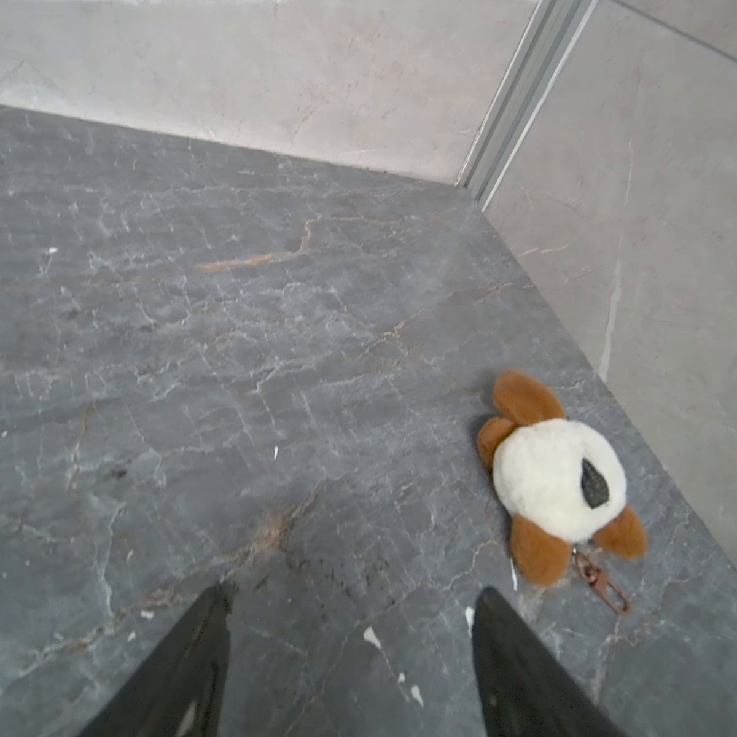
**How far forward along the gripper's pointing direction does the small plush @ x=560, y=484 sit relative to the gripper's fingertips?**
Looks like 98 millimetres.

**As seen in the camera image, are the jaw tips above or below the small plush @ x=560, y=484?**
The jaw tips appear below the small plush @ x=560, y=484 in the camera image.

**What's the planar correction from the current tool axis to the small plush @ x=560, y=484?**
Move the gripper 96 millimetres to the right and 52 millimetres down.

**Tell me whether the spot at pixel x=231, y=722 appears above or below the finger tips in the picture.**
The spot at pixel x=231, y=722 appears below the finger tips in the picture.

